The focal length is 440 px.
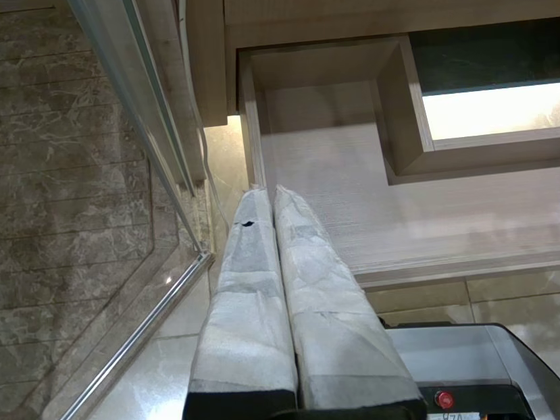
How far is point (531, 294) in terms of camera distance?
1027mm

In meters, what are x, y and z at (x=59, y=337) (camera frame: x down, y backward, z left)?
(0.275, -0.879, 0.477)

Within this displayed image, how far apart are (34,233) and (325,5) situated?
792 millimetres

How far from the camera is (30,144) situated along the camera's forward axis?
1007 mm

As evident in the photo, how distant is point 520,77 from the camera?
0.919m

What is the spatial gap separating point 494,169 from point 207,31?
0.557m

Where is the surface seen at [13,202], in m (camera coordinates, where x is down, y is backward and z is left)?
(-0.018, -0.959, 0.633)

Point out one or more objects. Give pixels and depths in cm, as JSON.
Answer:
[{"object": "wood-grain drawer", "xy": [407, 210], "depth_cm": 78.8}]

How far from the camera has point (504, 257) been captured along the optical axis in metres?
0.616

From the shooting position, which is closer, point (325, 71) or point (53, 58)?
point (325, 71)

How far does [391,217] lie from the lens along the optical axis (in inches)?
30.76

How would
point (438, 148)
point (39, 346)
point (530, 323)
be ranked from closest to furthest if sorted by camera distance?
1. point (438, 148)
2. point (39, 346)
3. point (530, 323)

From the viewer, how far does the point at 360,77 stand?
827 mm

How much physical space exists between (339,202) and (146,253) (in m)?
0.459

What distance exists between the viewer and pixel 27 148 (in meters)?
1.003

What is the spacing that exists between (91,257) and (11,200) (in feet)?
0.808

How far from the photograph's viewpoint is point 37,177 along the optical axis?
0.985 meters

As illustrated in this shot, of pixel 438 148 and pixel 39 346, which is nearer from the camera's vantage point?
pixel 438 148
